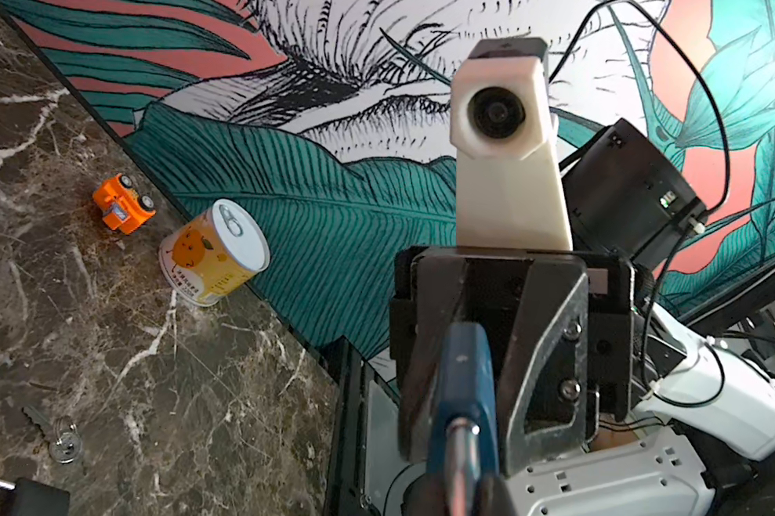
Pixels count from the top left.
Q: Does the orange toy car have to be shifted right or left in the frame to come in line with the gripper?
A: Right
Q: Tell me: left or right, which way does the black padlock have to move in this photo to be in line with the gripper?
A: Right
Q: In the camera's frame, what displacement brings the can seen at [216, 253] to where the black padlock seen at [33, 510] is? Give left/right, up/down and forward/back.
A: 0.005 m left, 0.108 m down, 0.198 m back
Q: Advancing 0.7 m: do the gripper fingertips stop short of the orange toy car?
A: Nope
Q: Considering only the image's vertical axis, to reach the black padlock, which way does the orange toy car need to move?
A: Down
